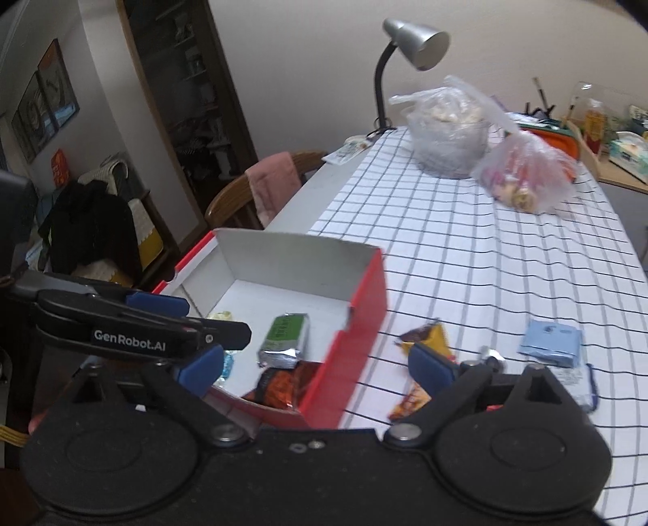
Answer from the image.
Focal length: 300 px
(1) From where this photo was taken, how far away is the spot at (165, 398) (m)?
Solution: 0.065
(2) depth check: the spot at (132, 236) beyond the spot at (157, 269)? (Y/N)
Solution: N
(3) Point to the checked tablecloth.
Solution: (465, 251)
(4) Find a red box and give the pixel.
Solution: (365, 307)
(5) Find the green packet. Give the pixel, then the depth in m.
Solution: (286, 337), 0.344 metres
